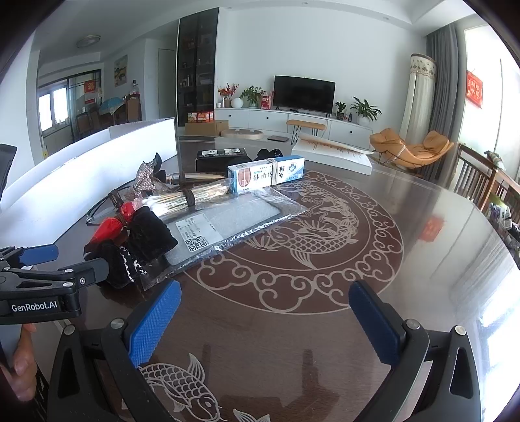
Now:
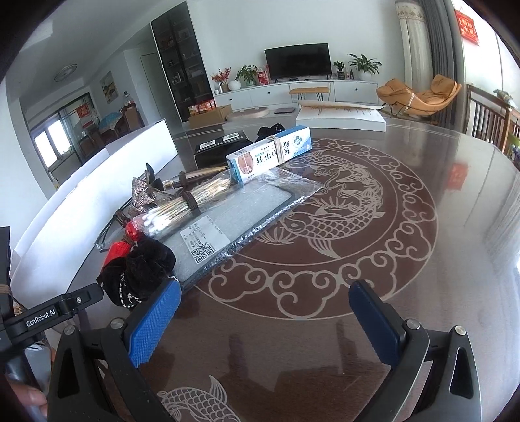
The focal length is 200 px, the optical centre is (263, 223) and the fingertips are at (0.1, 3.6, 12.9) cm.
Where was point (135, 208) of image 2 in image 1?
[134, 191]
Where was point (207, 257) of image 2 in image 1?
[200, 248]
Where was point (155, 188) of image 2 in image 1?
[157, 178]
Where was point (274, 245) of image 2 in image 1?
[260, 250]
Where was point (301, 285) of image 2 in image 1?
[281, 285]
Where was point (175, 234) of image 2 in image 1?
[171, 223]
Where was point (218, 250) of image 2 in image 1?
[211, 244]
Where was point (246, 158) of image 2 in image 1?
[246, 173]
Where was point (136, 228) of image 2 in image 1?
[135, 209]
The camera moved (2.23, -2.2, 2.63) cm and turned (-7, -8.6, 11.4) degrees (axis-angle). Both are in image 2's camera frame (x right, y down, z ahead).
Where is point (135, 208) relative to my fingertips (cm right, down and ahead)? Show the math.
In image 1: (134, 191)
Lens distortion: significant, but it mostly cancels in the depth
With the camera's turn undone = (134, 191) rotated by (7, 8.6, -11.4) degrees = (165, 191)
Parallax in x = 165 − 135 = 30 px
Pixels from centre = 165 − 263 = -98 px
Depth = (focal length × move right − pixels from centre × move ahead) ÷ parallax = (200 × 2.23 − (-98) × 2.63) ÷ 30 = (446 − (-257.74)) ÷ 30 = 703.74 ÷ 30 = 23.5 cm
Right of the camera ≈ -17.7 cm
Down from the camera ≈ -2.1 cm
Offset = (right, down, depth) − fingertips = (-17.7, -2.1, 23.5) − (0.1, 3.6, 12.9) = (-17.8, -5.7, 10.6) cm
Is that point where the fingertips would close? no
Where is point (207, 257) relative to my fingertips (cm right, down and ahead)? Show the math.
In image 1: (200, 248)
Lens distortion: small
With the camera's turn undone = (200, 248) rotated by (7, 8.6, -11.4) degrees = (236, 232)
Parallax in x = 236 − 207 = 29 px
Pixels from centre = 236 − 263 = -27 px
Depth = (focal length × move right − pixels from centre × move ahead) ÷ parallax = (200 × 2.23 − (-27) × 2.63) ÷ 29 = (446 − (-71.01)) ÷ 29 = 517.01 ÷ 29 = 17.8 cm
Right of the camera ≈ -5.2 cm
Down from the camera ≈ 3.2 cm
Offset = (right, down, depth) − fingertips = (-5.2, 3.2, 17.8) − (0.1, 3.6, 12.9) = (-5.3, -0.4, 4.9) cm
Is that point where the fingertips would close? no
